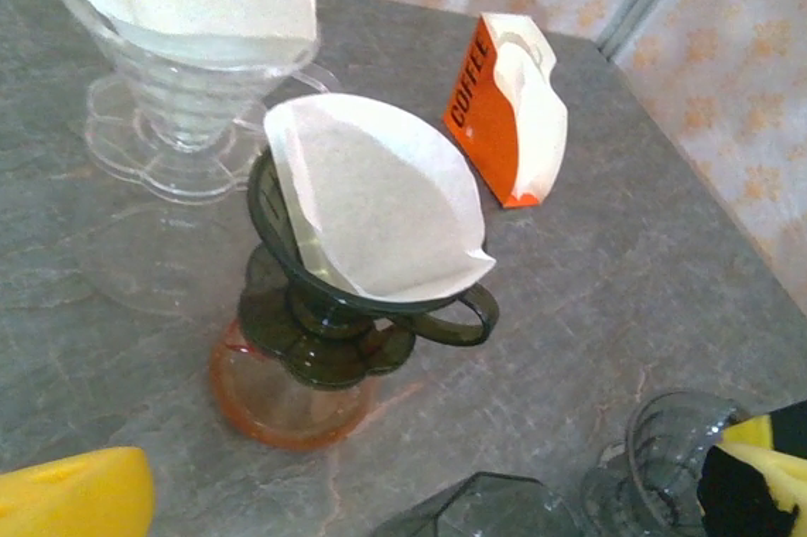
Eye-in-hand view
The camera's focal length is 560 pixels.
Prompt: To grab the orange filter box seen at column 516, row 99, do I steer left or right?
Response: right

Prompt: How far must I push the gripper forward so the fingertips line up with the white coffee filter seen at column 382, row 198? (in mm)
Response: approx. 175 millimeters

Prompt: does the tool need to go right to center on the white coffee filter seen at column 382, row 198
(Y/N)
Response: N

